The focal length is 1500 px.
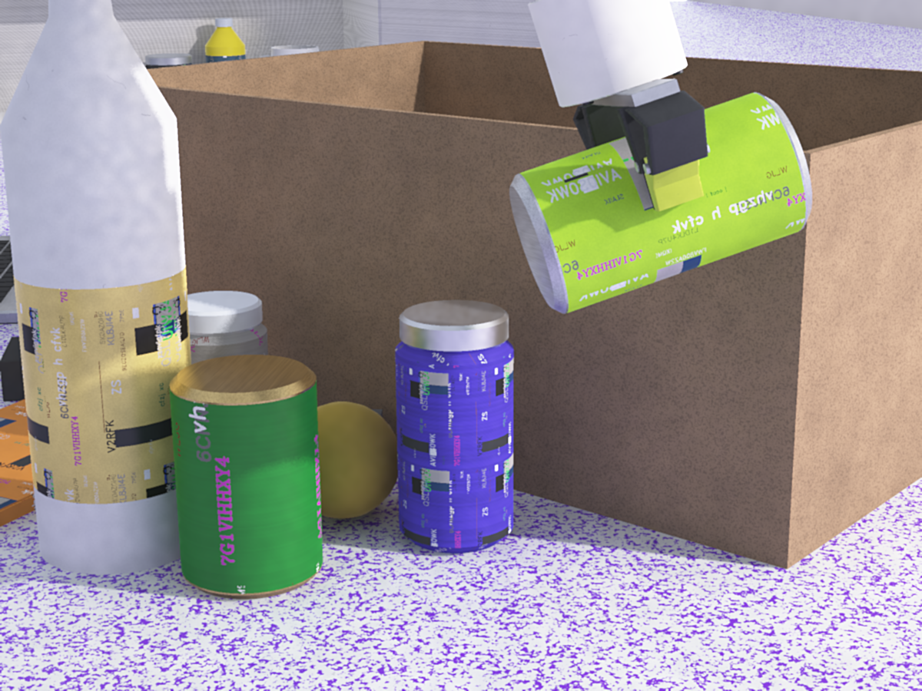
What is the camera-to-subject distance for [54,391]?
765 mm

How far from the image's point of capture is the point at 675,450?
2.683ft

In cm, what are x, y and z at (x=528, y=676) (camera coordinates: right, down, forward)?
(3.1, 15.1, 68.0)

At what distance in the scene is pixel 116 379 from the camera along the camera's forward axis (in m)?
0.762

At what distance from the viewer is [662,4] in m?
0.641

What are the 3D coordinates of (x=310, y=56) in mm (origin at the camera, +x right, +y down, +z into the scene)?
(-129, -247, 1276)

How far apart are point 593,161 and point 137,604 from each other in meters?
0.322

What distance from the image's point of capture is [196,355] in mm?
912

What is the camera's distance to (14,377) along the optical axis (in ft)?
3.503

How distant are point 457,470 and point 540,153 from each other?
18.4 cm

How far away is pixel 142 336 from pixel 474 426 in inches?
6.98

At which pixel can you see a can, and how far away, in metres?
[247, 474], 0.737 metres

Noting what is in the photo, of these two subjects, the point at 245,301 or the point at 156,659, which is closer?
the point at 156,659

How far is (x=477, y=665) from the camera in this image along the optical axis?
0.691 m

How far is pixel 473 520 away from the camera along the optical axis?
0.801m

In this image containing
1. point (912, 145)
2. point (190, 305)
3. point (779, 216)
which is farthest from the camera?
point (190, 305)

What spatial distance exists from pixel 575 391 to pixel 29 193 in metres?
0.317

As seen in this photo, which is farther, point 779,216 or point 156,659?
point 156,659
